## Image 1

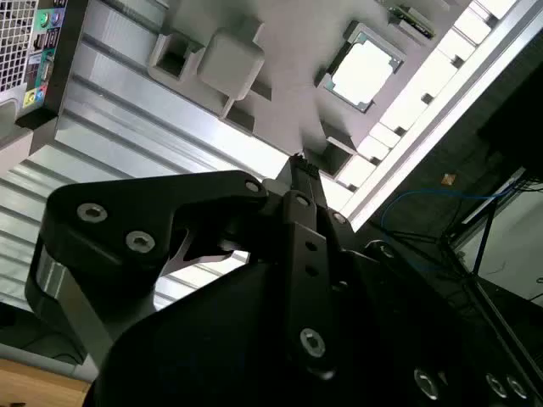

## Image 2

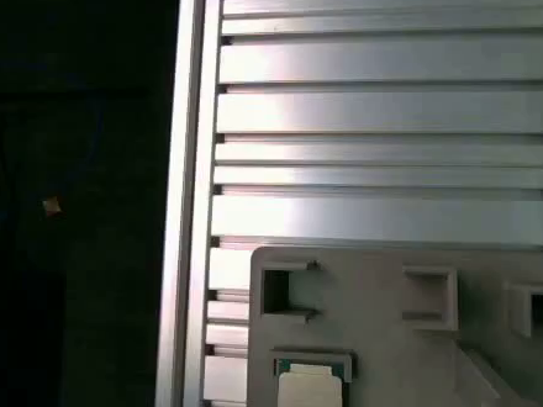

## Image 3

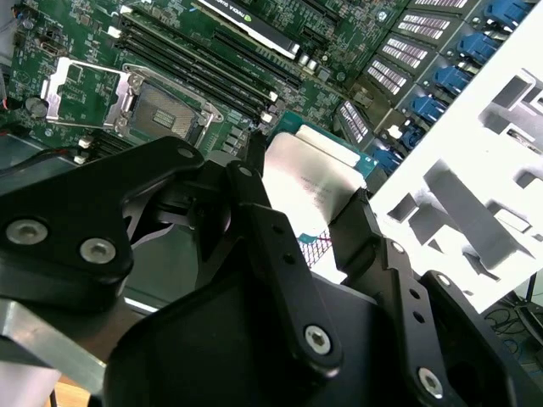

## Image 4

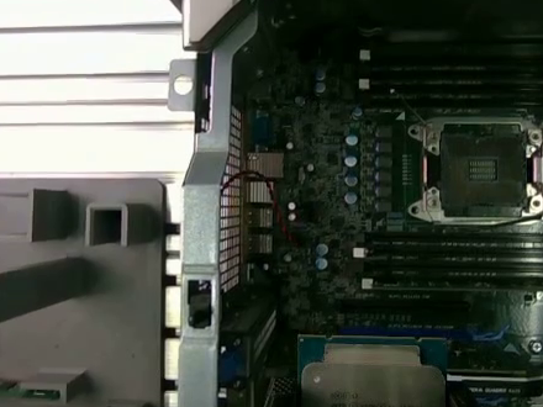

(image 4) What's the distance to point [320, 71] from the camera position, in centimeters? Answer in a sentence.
That's 33.9 centimeters.
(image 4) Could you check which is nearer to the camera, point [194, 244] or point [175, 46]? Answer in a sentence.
That would be point [194, 244].
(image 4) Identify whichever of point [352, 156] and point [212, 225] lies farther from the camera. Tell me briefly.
point [352, 156]
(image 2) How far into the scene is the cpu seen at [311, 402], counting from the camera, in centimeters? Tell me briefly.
35.3 centimeters, roughly.
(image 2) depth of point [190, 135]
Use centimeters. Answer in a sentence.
That's 37.6 centimeters.
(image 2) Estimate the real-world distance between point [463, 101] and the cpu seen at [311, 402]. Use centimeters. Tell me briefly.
24.3 centimeters or so.
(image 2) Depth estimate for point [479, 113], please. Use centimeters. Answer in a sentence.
It's about 34.4 centimeters away.
